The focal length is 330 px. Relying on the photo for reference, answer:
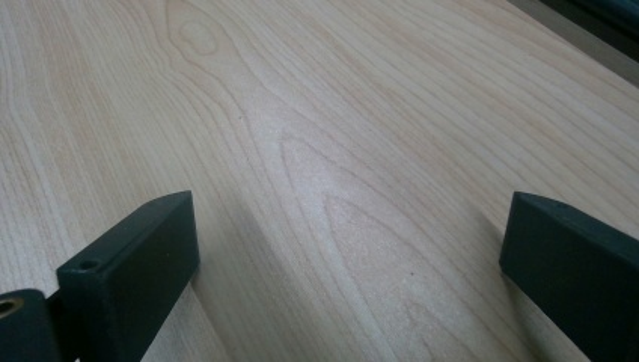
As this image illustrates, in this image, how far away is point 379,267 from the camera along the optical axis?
0.121 metres

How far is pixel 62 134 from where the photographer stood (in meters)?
0.150

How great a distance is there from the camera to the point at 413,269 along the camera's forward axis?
0.120 meters

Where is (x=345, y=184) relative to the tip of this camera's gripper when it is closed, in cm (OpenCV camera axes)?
(0.2, -0.5, 2.4)

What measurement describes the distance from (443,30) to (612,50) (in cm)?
8.1

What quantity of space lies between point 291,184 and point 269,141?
0.080 ft

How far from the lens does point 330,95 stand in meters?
0.157

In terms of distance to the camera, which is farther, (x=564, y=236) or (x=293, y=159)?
(x=293, y=159)

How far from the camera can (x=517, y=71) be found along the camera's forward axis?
0.160 meters

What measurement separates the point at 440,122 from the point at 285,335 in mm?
110

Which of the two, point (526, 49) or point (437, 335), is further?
point (526, 49)

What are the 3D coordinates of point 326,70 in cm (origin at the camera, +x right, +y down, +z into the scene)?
(0.4, -5.5, 16.4)

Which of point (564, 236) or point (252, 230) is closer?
point (564, 236)

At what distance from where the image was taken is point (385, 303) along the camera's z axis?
11.5 centimetres

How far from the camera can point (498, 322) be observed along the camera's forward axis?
0.112 meters

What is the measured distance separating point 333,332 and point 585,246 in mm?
77

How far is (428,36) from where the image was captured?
0.172 metres

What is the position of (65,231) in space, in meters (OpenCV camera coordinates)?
(-0.102, 0.020, 0.130)

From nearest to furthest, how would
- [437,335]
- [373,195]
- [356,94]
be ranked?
[437,335] → [373,195] → [356,94]

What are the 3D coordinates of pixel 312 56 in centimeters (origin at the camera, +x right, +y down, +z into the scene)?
(-0.3, -6.4, 16.8)

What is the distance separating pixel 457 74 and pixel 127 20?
18.0cm

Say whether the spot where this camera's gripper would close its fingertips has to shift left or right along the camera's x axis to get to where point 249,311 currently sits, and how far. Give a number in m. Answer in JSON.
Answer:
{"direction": "left", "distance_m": 0.033}

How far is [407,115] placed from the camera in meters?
0.150

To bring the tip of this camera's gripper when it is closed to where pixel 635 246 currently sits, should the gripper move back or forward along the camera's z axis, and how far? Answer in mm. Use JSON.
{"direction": "back", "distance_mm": 48}

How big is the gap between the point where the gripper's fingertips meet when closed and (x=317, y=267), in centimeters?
2.9

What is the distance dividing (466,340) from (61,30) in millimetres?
245

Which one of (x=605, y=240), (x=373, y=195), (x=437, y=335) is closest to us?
(x=605, y=240)
